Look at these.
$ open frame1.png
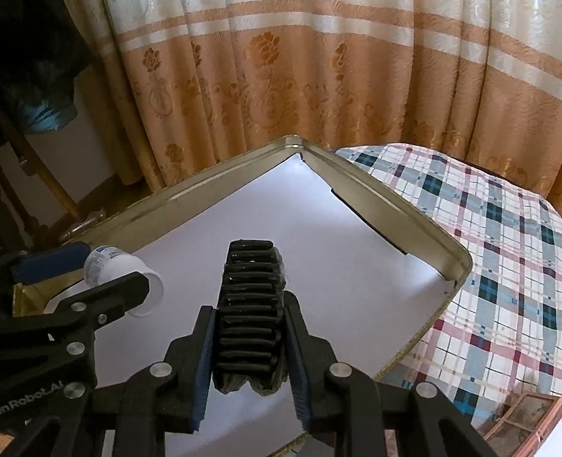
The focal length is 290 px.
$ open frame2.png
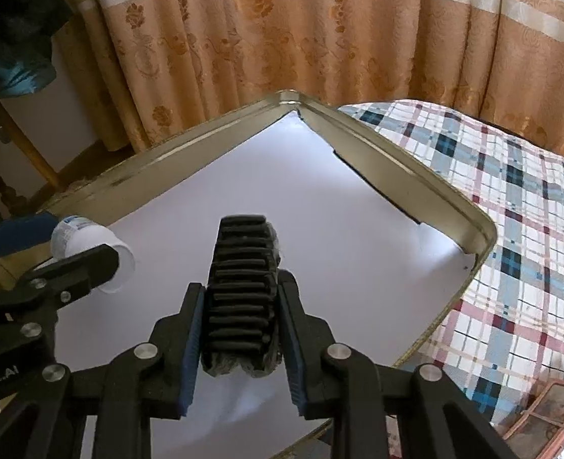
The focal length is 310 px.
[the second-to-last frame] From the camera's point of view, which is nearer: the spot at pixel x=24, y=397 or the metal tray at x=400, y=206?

The spot at pixel x=24, y=397

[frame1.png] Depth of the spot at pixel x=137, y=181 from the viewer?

1.274 metres

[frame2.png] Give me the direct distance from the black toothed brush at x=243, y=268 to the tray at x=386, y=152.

0.138 metres

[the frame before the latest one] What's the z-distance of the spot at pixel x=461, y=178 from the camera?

0.292 metres

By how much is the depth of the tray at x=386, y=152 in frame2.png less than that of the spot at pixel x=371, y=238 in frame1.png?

0.032 metres

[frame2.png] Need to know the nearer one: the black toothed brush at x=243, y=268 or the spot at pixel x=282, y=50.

The black toothed brush at x=243, y=268

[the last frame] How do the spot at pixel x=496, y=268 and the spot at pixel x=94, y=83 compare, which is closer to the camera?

The spot at pixel x=496, y=268

